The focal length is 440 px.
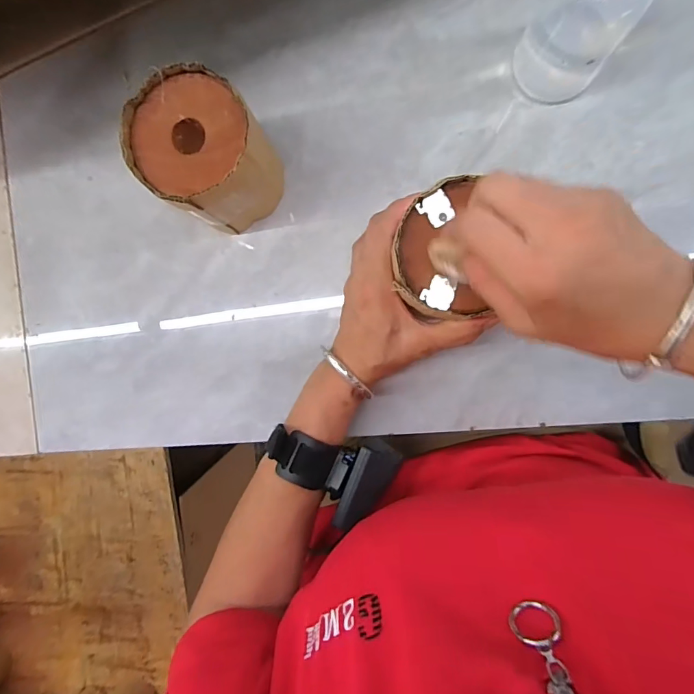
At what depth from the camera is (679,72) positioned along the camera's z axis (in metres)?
0.35

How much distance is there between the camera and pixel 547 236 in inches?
7.81

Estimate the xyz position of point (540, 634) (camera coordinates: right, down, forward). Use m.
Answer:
(0.080, 0.121, 0.192)

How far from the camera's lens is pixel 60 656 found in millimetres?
715

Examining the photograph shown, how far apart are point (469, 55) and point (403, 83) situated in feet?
0.18

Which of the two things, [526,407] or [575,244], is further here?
[526,407]

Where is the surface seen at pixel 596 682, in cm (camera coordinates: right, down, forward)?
(9.3, 12.6, 17.4)

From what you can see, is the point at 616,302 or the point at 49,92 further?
the point at 49,92

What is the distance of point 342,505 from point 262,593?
0.08 meters

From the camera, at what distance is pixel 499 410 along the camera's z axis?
0.38m

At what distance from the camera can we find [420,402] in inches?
14.92

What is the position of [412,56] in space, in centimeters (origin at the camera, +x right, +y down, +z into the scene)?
(5.1, -23.8, 36.0)

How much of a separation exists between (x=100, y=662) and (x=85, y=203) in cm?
75.6

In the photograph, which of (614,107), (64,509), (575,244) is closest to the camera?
(575,244)

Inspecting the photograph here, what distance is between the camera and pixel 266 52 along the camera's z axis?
1.201 feet

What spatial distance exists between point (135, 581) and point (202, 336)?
0.53 meters

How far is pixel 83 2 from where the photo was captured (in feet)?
1.22

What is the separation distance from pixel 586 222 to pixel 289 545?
26.9 cm

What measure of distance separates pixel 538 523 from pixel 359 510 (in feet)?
0.43

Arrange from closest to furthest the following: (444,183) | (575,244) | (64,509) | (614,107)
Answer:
(575,244)
(444,183)
(614,107)
(64,509)

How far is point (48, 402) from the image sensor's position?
0.40 meters

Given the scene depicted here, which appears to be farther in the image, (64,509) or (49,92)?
(64,509)

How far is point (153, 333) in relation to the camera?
386mm
